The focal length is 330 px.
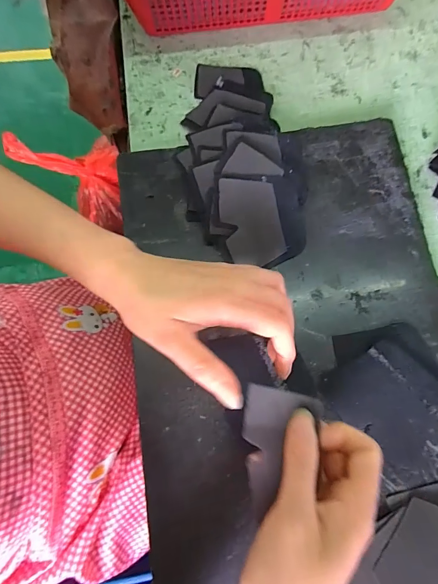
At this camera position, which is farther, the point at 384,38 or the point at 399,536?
the point at 384,38

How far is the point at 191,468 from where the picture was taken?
0.29m

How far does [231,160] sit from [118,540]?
0.41 m

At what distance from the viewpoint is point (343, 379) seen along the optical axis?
0.927 feet

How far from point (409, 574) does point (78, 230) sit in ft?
1.16

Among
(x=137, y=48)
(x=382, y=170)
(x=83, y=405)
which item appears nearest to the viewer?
(x=382, y=170)

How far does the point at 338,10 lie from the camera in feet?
1.25

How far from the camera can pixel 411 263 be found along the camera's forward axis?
0.30 metres

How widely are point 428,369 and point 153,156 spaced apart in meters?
0.34

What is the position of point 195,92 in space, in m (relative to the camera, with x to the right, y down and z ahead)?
(-0.025, -0.236, 0.382)

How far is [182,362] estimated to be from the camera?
0.21 metres

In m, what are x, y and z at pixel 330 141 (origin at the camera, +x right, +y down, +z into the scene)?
(0.121, -0.161, 0.333)

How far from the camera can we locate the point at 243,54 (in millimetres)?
391

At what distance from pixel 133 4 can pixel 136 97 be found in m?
0.09

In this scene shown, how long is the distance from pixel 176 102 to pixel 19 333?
304 mm

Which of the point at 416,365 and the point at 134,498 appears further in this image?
the point at 134,498

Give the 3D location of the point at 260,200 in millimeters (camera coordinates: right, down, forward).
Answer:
(40, -84, 295)

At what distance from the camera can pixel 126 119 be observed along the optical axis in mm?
391

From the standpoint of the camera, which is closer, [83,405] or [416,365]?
[416,365]

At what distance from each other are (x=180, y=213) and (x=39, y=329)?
19.5cm

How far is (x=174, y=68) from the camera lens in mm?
394

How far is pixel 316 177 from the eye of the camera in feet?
1.07

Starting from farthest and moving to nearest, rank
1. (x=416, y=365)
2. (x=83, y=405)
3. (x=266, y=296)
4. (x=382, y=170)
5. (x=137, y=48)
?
(x=137, y=48)
(x=83, y=405)
(x=382, y=170)
(x=416, y=365)
(x=266, y=296)
